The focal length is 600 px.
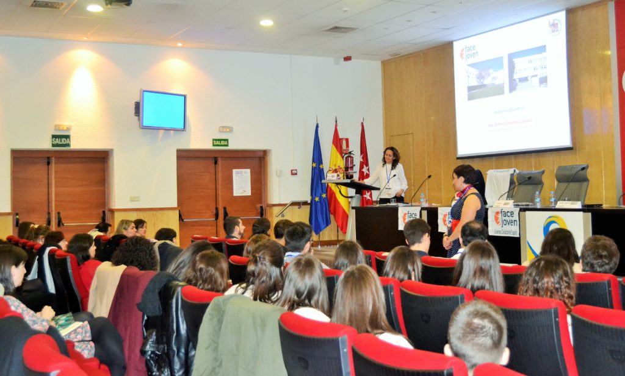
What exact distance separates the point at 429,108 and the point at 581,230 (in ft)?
18.3

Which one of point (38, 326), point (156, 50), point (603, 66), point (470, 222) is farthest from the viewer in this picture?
point (156, 50)

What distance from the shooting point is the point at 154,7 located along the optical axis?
8.21 m

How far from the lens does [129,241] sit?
4.20 meters

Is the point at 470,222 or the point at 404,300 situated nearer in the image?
the point at 404,300

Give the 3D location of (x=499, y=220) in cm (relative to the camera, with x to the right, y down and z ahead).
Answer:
(207, 37, 668)

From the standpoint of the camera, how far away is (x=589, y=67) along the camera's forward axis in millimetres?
8625

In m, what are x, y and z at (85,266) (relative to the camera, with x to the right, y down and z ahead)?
(-1.75, 0.61, 4.66)

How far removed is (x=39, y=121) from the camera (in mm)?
9539

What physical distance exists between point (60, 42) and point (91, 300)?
678 centimetres

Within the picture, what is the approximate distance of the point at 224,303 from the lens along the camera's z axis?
8.56 ft

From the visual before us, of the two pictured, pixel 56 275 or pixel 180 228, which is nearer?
pixel 56 275

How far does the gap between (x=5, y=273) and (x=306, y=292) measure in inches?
81.2

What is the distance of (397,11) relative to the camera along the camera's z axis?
28.6 feet

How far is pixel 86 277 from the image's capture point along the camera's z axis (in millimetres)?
4605

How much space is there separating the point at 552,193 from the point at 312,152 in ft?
17.7

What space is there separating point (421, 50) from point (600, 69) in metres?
3.53

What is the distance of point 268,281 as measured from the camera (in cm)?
302

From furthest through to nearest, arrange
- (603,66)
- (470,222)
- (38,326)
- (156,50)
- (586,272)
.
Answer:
1. (156,50)
2. (603,66)
3. (470,222)
4. (586,272)
5. (38,326)

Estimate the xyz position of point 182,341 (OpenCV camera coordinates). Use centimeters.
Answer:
(-65, 77, 302)

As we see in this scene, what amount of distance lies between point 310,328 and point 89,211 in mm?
9115

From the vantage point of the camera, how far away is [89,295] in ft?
14.3
